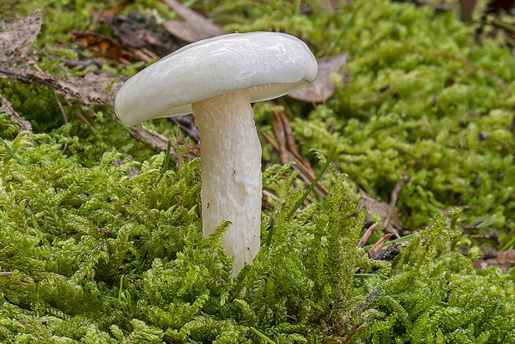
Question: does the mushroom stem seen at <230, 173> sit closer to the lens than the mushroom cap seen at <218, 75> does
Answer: No

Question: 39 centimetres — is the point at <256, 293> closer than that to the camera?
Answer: Yes

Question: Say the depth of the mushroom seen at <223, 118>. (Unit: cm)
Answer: 18.0 centimetres

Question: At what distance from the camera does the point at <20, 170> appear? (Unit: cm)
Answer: 19.9 centimetres

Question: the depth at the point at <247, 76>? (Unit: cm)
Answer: 16.0 centimetres

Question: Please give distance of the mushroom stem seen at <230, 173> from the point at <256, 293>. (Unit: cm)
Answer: 3.6 centimetres

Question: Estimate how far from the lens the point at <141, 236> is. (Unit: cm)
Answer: 19.4 centimetres

